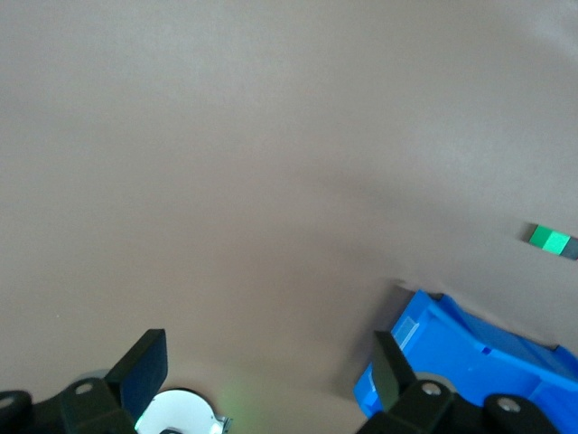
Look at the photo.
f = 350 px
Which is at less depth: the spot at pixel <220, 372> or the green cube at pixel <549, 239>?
green cube at pixel <549, 239>
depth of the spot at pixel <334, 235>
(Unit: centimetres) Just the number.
62.1
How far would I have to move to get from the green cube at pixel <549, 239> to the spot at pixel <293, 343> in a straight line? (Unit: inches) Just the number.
19.4
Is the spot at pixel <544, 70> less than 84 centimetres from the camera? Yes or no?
yes
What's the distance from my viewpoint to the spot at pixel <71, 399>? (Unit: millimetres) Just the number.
100
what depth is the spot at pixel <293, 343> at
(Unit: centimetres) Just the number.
68.3
